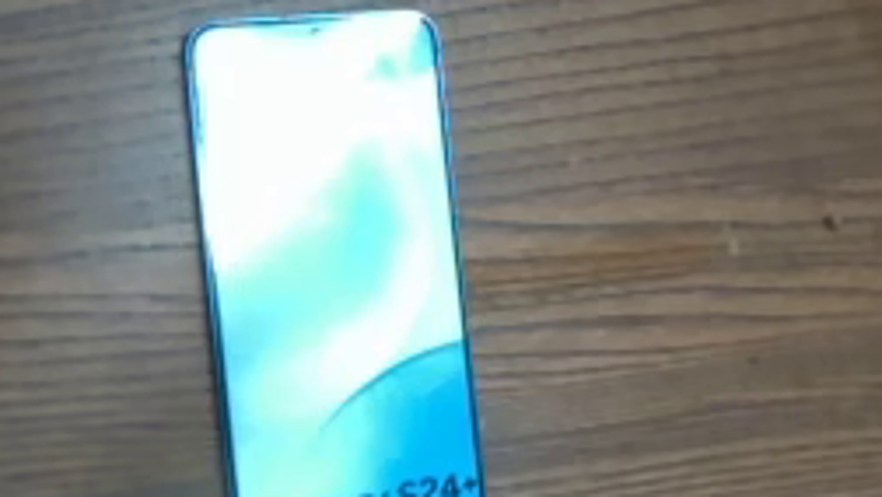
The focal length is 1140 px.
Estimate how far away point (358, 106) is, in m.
0.341
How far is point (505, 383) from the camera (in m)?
0.359
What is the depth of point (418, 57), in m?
0.348
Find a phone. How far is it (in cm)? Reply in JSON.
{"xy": [320, 96], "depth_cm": 33.7}
